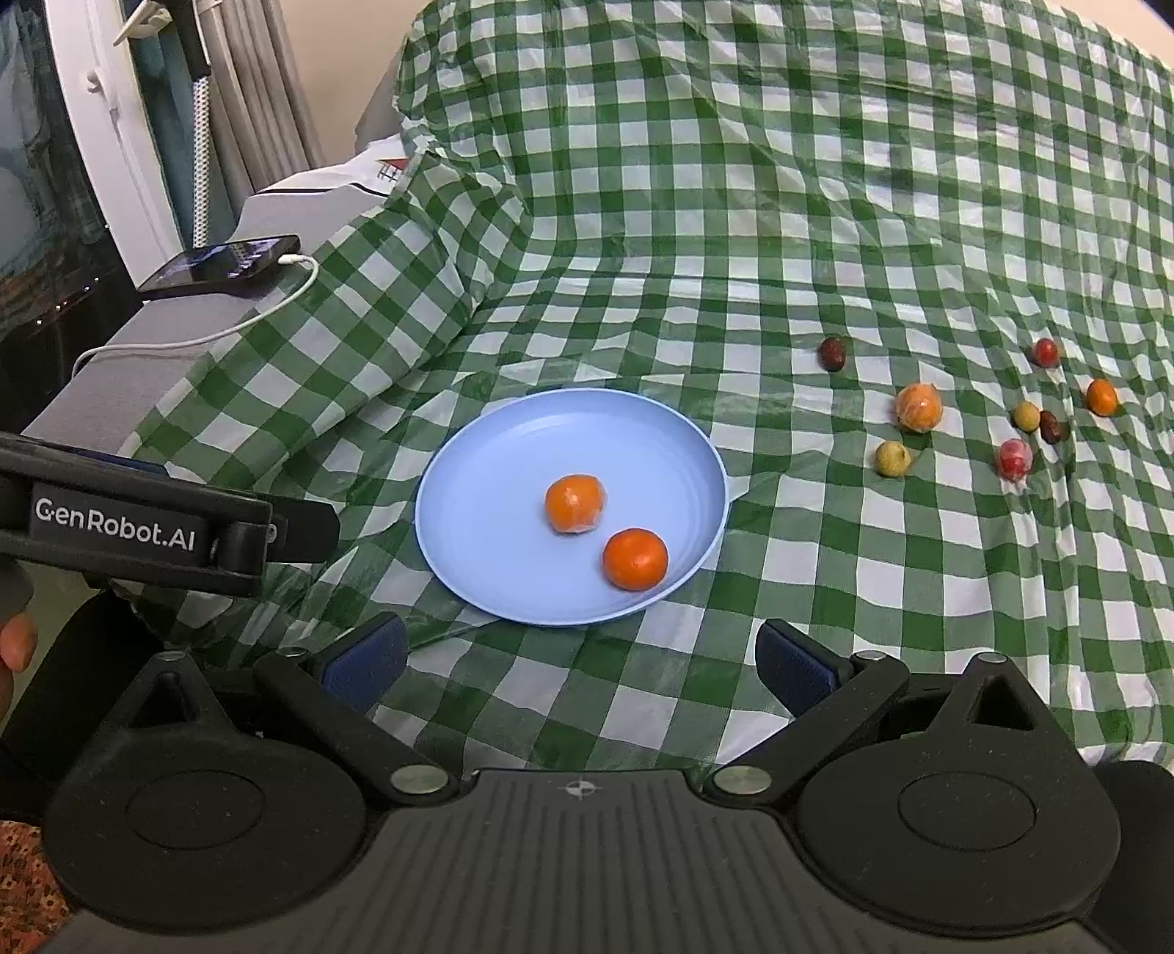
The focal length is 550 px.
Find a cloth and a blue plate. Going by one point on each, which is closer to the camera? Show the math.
Cloth: pixel (654, 200), depth ≈ 58.2 cm
Blue plate: pixel (486, 538), depth ≈ 34.9 cm
Compare the depths: 34.9 < 58.2
Closer to the camera: blue plate
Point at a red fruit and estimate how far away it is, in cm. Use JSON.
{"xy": [1045, 349], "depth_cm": 40.2}
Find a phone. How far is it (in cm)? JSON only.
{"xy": [226, 266], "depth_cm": 35.3}
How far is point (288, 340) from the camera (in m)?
0.369
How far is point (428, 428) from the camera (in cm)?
42.9
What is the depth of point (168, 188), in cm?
67.4
